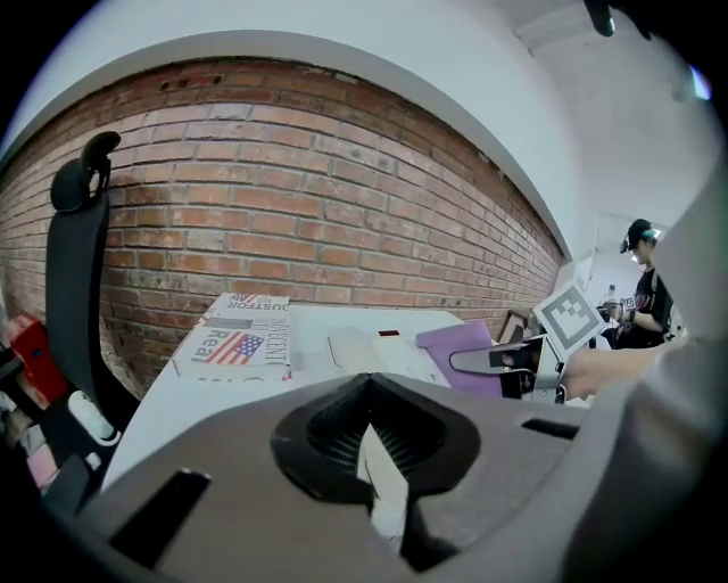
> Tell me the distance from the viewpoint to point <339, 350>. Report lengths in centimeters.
20.4 centimeters.
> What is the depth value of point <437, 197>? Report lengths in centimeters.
53.9 centimeters.
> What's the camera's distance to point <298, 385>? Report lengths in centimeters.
22.4 centimeters.
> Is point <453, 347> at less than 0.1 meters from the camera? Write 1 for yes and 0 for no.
0
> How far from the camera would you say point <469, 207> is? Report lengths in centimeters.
60.3 centimeters.
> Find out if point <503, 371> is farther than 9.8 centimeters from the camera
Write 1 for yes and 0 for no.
1
